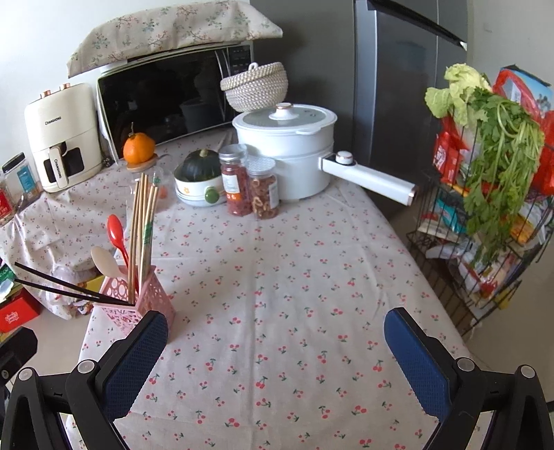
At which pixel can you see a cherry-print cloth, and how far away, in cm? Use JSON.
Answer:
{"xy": [277, 294], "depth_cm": 40.1}

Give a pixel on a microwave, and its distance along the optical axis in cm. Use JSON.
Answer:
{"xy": [170, 100], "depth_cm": 59.8}

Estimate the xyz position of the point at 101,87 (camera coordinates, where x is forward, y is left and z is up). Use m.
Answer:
(0.456, 0.446, 0.367)

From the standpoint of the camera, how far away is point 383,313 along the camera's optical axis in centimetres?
35.4

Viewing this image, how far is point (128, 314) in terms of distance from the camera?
27.6cm

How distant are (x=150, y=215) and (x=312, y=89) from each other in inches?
27.66

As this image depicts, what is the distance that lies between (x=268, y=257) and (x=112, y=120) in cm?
54.2

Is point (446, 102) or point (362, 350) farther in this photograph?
point (446, 102)

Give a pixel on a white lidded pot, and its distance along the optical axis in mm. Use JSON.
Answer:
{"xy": [287, 149], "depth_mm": 497}

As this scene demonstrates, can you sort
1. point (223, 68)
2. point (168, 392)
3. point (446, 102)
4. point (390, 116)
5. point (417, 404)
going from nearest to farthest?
point (417, 404) < point (168, 392) < point (446, 102) < point (223, 68) < point (390, 116)

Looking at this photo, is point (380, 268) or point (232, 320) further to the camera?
point (380, 268)

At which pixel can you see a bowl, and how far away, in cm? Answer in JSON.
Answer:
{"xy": [191, 189], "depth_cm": 55.4}

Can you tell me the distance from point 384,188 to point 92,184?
2.533 ft

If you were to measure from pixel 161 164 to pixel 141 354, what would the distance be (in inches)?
23.57

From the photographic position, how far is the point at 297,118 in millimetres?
532

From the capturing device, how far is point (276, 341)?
1.102ft

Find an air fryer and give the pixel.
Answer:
(62, 135)

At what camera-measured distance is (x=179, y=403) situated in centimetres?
26.0

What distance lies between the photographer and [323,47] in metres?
0.626

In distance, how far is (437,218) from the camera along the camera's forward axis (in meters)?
0.572

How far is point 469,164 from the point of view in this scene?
0.379 m

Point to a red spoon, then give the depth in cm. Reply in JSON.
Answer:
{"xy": [116, 228], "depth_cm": 29.7}

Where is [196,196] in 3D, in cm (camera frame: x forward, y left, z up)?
(56.4, 18.8, 8.3)
